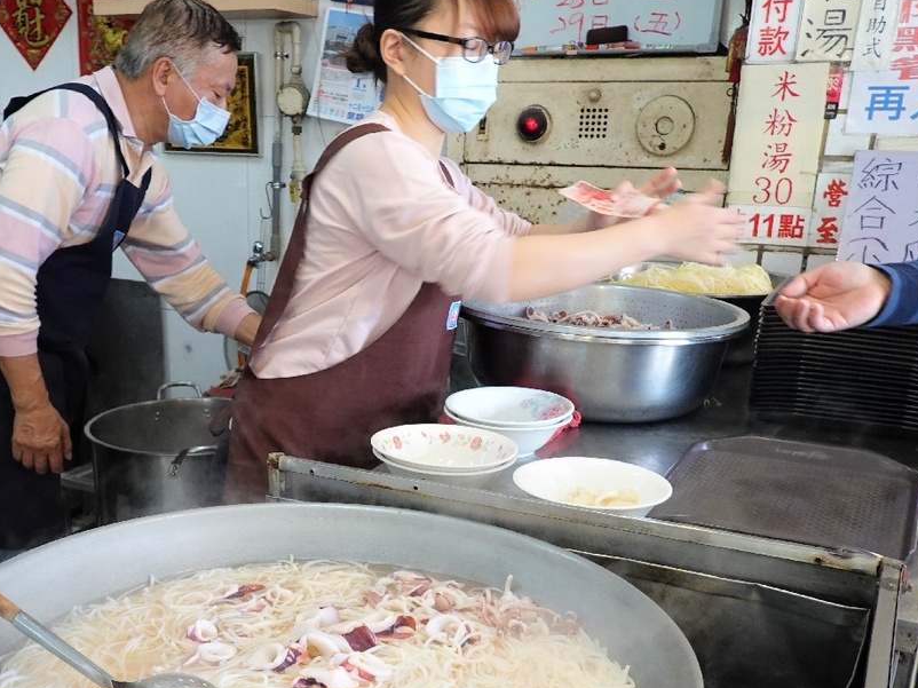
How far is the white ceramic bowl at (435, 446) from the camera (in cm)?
212.1
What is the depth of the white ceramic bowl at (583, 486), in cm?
194.8
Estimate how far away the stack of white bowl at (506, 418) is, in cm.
236.9
